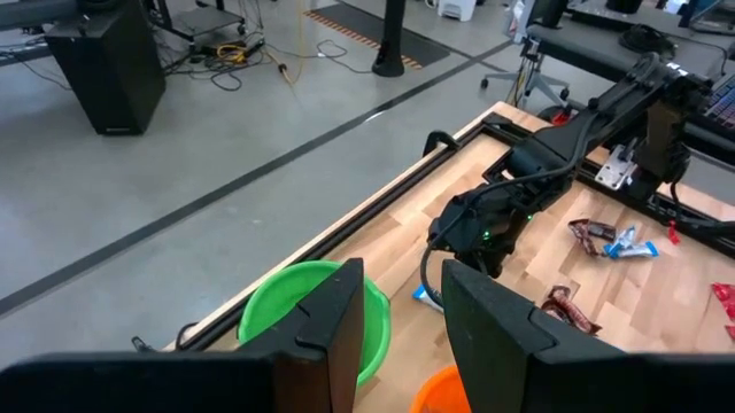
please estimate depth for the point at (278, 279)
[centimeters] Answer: That's 45.8 cm.
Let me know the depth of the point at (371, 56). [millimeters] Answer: 3122 mm.
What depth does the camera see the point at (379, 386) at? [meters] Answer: The point at (379, 386) sits about 0.505 m away.
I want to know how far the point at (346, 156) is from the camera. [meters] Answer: Around 2.178 m.
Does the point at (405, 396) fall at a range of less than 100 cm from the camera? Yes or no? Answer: yes
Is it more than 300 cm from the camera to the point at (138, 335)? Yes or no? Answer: no
